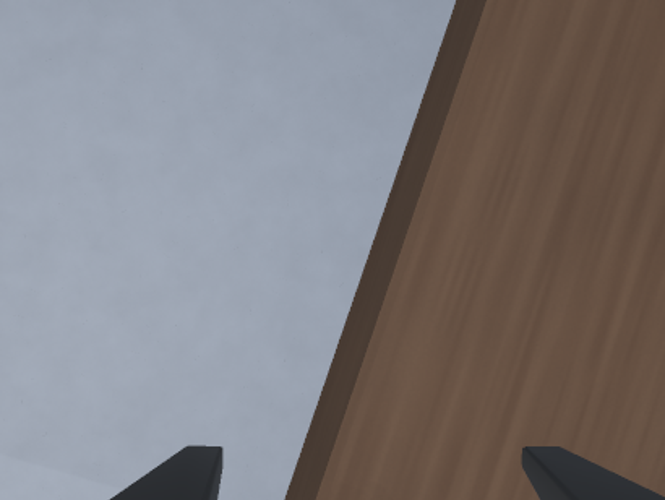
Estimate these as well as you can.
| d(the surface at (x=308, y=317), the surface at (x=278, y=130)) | 12.4 inches |
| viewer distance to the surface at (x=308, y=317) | 38.0 inches |
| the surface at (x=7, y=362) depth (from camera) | 34.6 inches |
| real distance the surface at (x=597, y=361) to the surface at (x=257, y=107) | 32.5 inches |
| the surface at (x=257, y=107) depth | 35.9 inches |
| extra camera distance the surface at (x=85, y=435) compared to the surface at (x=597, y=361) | 29.9 inches |
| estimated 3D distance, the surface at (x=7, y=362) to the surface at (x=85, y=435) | 6.7 inches |
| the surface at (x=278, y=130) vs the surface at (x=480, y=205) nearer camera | The surface at (x=480, y=205) |
